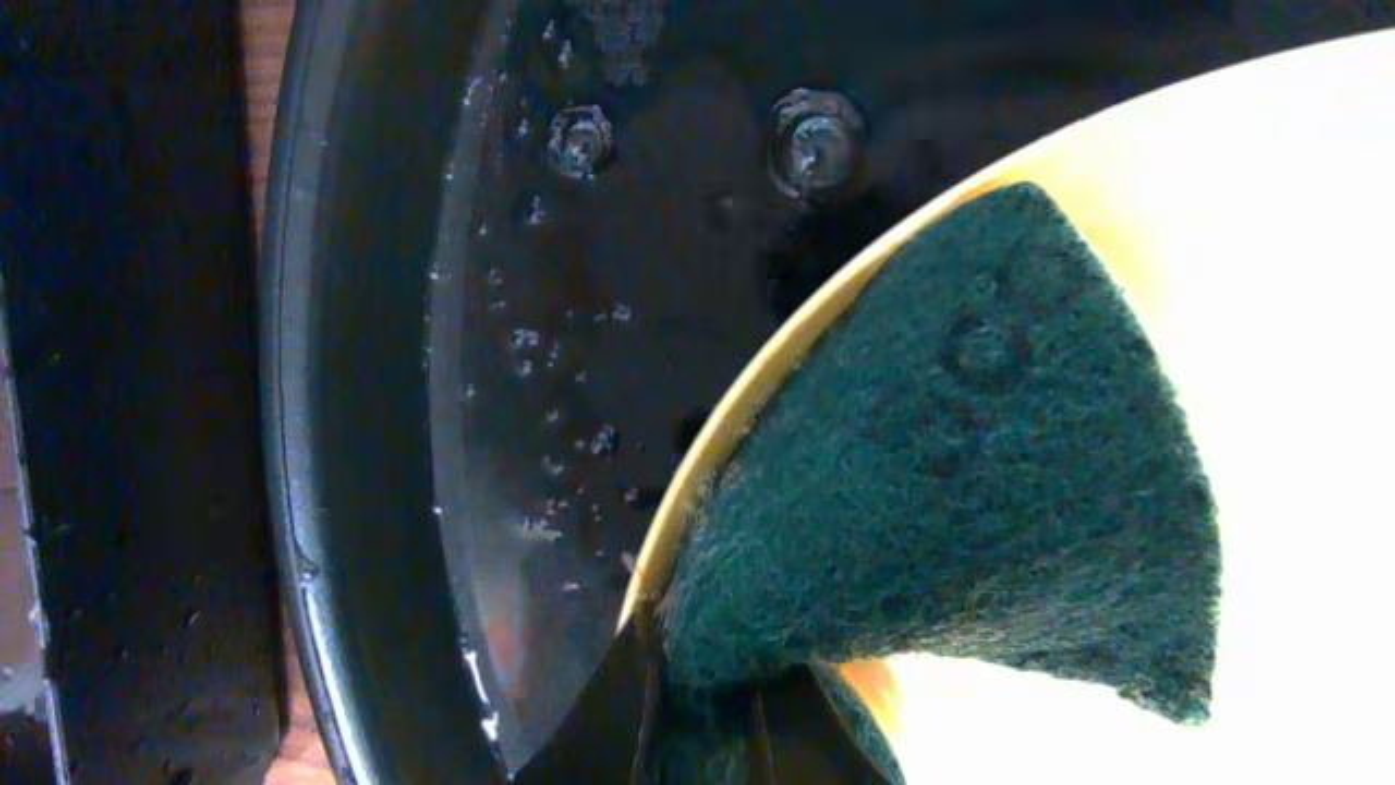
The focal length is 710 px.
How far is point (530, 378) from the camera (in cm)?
10.5
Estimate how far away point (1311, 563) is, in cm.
9.4
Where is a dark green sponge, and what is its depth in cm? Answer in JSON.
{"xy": [955, 511], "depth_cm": 8.4}
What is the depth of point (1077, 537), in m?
0.088
